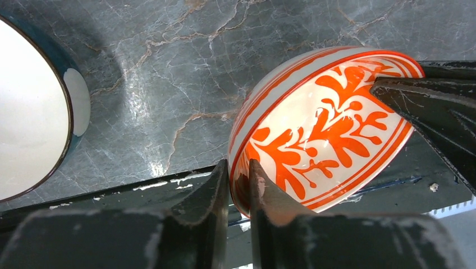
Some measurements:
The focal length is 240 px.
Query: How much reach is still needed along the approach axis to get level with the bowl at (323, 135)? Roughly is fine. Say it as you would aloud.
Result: Twenty-six millimetres
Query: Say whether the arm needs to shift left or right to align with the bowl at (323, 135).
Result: Right
